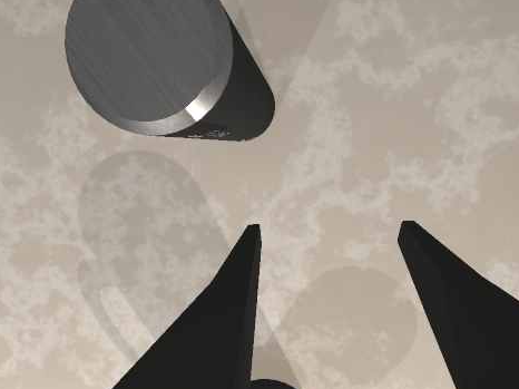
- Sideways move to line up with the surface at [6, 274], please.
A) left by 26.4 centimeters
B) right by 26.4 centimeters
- A)
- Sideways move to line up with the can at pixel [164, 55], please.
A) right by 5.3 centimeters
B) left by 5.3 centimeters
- B)
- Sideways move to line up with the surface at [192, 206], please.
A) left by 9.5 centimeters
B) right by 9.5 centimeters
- A)
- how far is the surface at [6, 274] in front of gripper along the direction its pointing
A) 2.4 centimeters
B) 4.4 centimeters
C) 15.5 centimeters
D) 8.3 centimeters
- D)
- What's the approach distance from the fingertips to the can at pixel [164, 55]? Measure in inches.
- 0.2 inches.
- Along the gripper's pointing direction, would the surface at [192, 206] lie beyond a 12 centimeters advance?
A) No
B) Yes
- A)
